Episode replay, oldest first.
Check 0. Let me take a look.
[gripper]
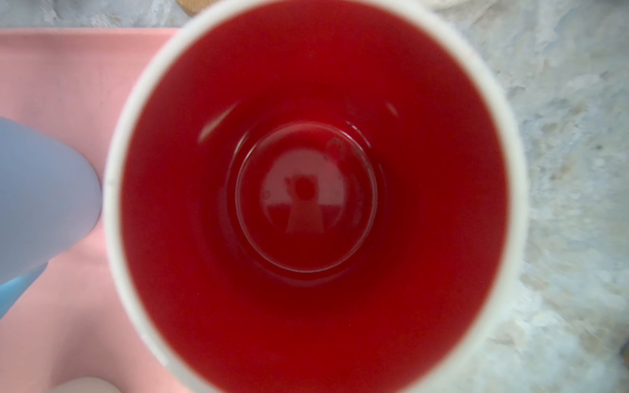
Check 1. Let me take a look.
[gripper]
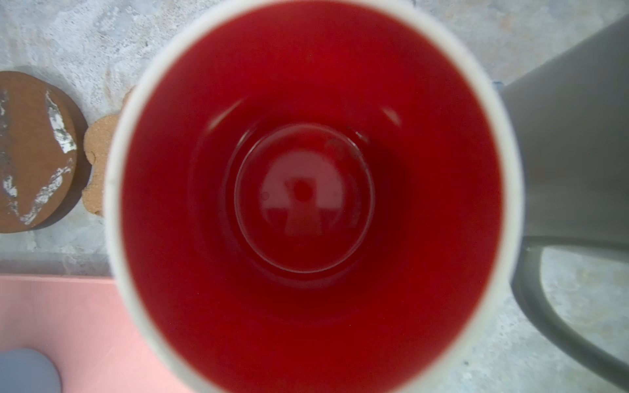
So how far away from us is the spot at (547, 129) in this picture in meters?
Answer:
about 0.074 metres
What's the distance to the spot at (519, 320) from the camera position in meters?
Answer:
about 0.151 metres
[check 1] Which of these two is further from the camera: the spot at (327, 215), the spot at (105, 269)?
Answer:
the spot at (105, 269)
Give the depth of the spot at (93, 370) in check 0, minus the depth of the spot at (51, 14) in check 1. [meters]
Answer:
-0.032 metres
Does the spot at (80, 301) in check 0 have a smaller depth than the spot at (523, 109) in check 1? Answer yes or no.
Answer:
no
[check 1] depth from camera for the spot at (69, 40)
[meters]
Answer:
about 0.172 metres
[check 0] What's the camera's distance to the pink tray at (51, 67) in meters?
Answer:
about 0.131 metres
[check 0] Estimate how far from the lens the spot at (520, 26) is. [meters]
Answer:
about 0.126 metres
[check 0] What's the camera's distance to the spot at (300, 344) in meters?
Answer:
about 0.063 metres
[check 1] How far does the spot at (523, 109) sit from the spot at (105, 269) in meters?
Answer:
about 0.263 metres
